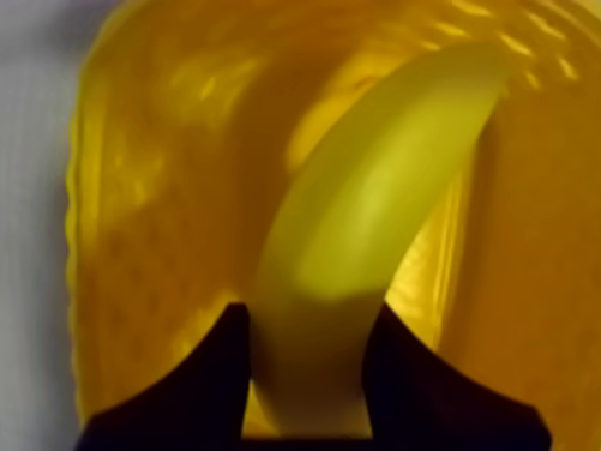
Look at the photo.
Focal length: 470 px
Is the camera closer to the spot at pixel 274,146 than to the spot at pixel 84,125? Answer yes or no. no
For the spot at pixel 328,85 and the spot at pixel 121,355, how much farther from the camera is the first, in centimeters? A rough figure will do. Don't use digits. five centimetres
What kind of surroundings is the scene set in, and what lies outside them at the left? The scene is inside a shiny yellow-orange container, with a pale grey surface outside it.
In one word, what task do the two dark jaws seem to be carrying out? grasping
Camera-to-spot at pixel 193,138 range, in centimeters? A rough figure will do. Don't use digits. eighteen centimetres
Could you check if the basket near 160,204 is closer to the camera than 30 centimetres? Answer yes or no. yes
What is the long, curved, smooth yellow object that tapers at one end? a banana
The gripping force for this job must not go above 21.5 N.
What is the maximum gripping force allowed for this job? 21.5 N
